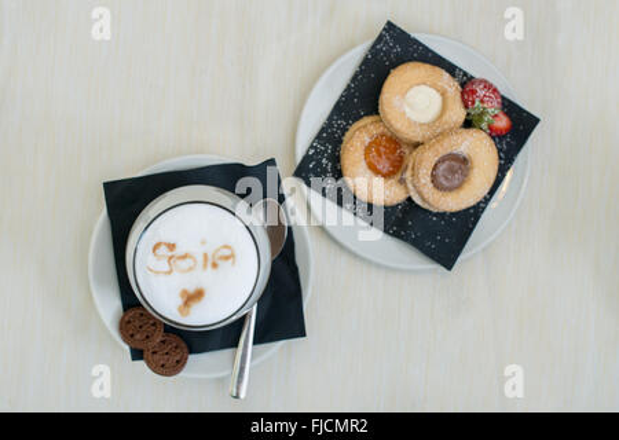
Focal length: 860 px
Going straight from the chocolate cookie at (140, 327) to the black napkin at (366, 102) covers 21.3 centimetres.
The camera is separated from the red strawberry at (482, 94) by 57.4 centimetres.
The depth of the jam-filled cookie at (374, 162) is 58.0 centimetres.
The distance from the camera to the chocolate cookie at (140, 327) is 55.7 centimetres.
The black napkin at (366, 102) has a depth from the camera of 58.9 centimetres.
The camera's distance to the white round plate at (389, 244) comes out to 58.4 centimetres.
In this image, the depth of the pastry with chocolate filling at (453, 171) is roughly 57.5 centimetres.
From the lens, the point at (146, 43) is about 60.7 centimetres away.
